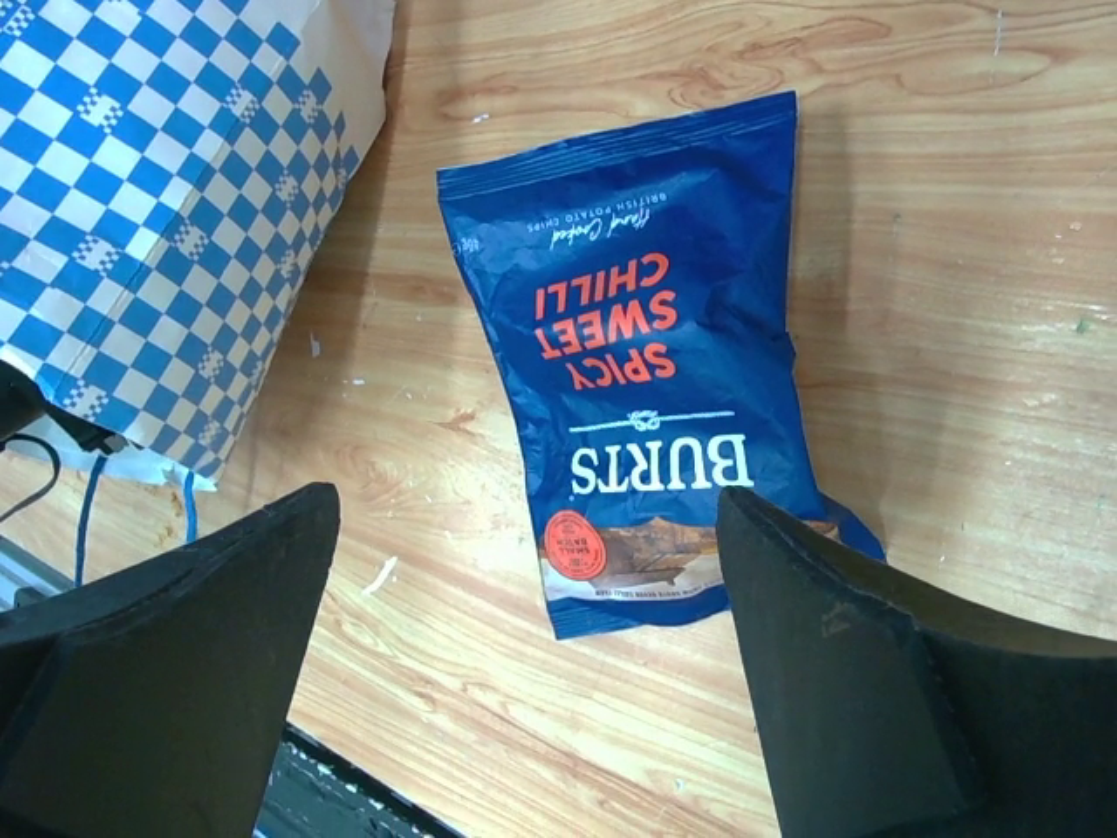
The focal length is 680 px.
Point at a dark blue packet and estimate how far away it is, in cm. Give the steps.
Pixel: (622, 254)
Edge pixels: (613, 131), (717, 611)
Apparent size = sqrt((717 - 613)**2 + (611 - 131)**2) = 491 px
Actual size ~ 18.4 cm
Distance from the camera = focal length * actual size / apparent size = 680 * 18.4 / 491 = 25.5 cm
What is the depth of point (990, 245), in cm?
22.2
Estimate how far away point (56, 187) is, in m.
0.249
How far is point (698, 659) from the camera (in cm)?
27.4
